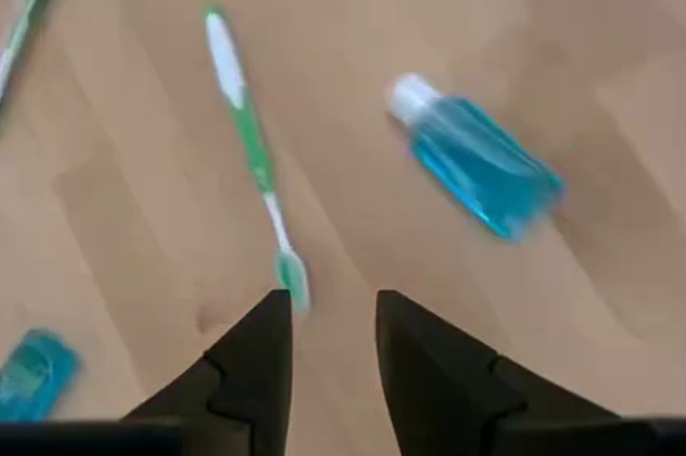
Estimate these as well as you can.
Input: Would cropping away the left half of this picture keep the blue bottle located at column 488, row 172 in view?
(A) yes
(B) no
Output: A
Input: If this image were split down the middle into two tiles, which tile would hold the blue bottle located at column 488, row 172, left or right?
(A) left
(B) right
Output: B
